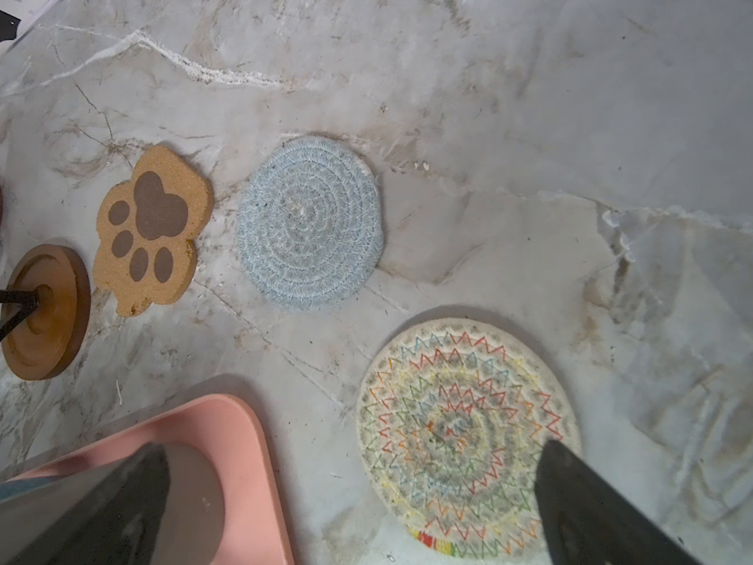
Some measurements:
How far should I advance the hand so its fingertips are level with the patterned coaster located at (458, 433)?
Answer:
69 millimetres
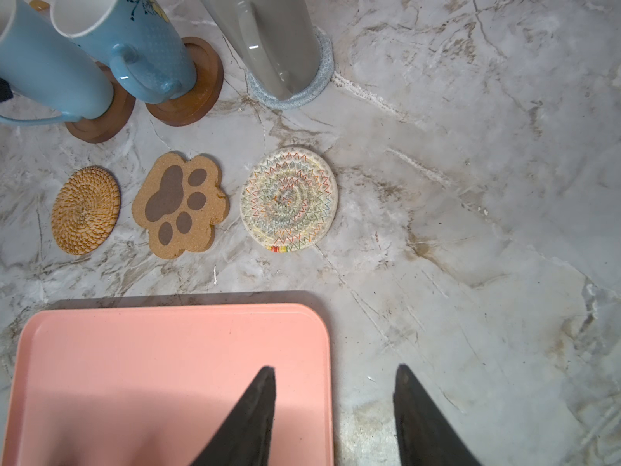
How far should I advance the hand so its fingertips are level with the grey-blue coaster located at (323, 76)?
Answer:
261 millimetres
